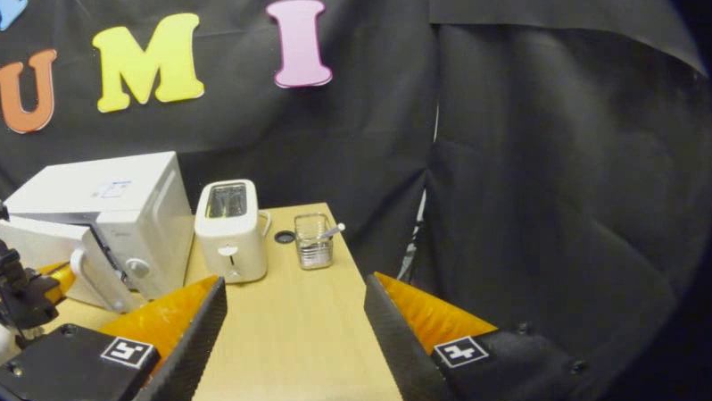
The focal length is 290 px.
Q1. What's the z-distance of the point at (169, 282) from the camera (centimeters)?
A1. 45.6 centimeters

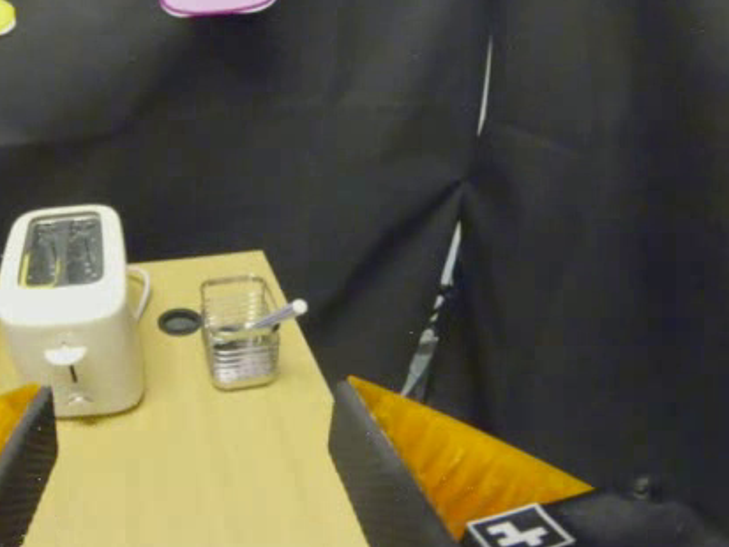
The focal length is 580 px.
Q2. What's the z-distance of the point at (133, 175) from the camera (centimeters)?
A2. 81.2 centimeters

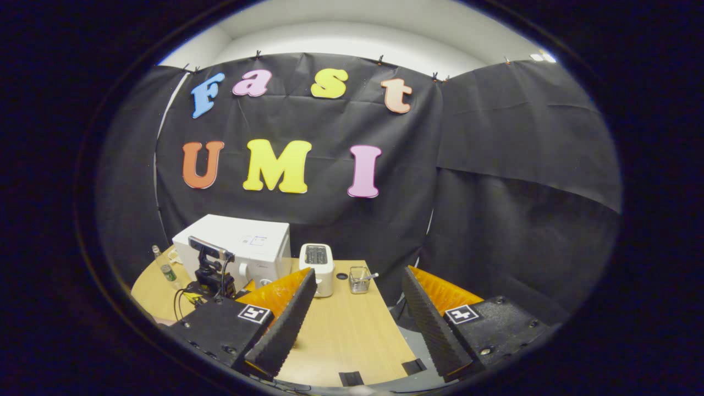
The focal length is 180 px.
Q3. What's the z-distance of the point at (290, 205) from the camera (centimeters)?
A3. 92.3 centimeters

